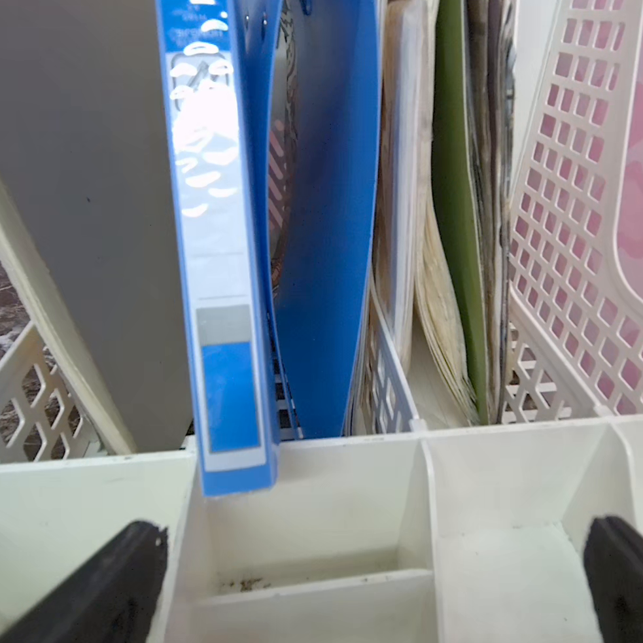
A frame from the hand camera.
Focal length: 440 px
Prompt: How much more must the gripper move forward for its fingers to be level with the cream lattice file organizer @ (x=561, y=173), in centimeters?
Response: 28.4 centimeters

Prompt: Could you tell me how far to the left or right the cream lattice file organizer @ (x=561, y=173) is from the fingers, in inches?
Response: Right by 5.8 inches

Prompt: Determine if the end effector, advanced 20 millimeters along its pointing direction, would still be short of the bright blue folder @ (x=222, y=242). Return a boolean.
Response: True

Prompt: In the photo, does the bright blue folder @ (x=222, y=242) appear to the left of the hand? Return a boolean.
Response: True

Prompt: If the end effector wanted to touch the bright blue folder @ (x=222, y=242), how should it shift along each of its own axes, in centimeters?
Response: Left by 3.9 centimeters, up by 4.9 centimeters, forward by 4.4 centimeters

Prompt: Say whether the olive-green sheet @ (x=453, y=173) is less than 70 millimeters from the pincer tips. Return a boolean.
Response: False

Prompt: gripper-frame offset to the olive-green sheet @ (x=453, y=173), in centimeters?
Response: Right by 3.5 centimeters, up by 4.7 centimeters, forward by 12.8 centimeters

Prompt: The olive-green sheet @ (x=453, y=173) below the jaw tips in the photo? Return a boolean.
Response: False

